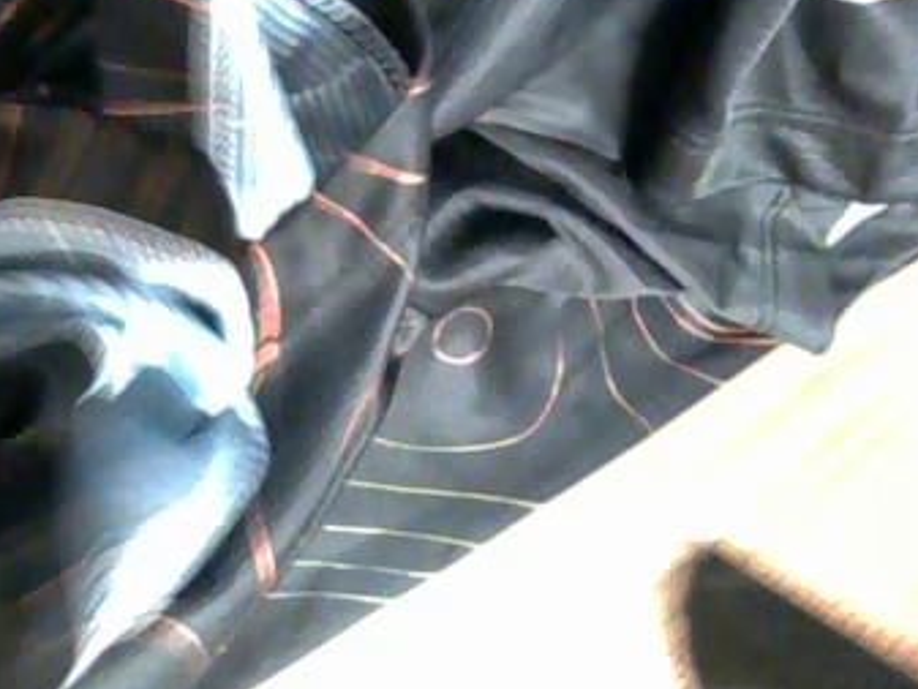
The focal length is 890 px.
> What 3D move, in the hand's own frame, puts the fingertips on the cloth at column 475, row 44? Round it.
3 centimeters to the right, then 3 centimeters up, then 13 centimeters forward
